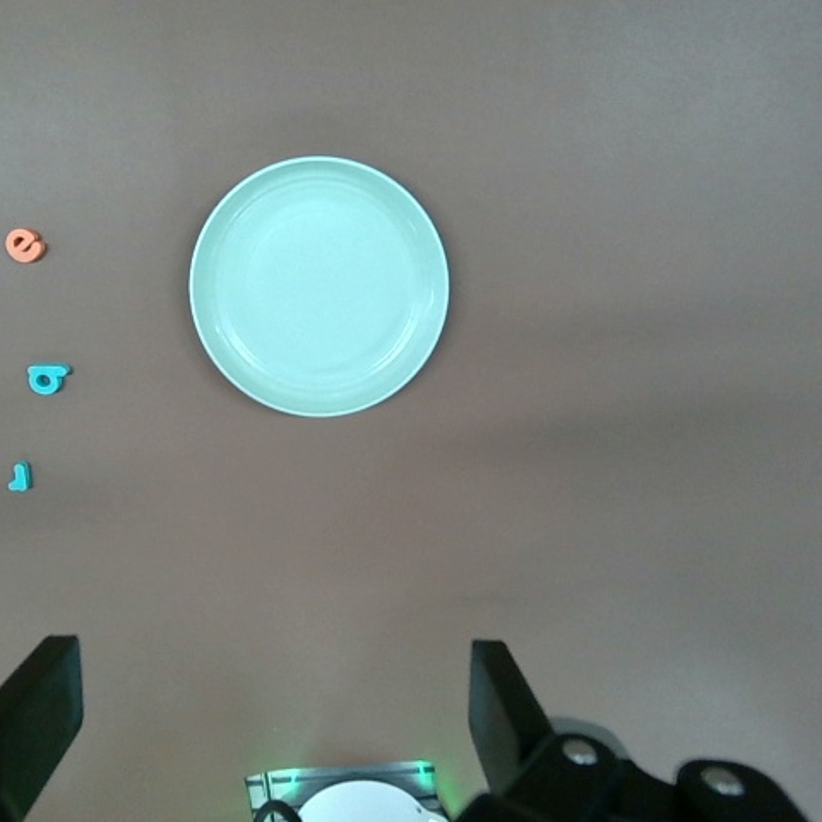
Ignoring sideways offset, the blue plate seen at (x=319, y=266) is ahead of the fingertips along the tool axis by 378 mm.
To center the blue plate seen at (x=319, y=266) on the tool axis, the gripper moves 9 mm to the right and 133 mm up.
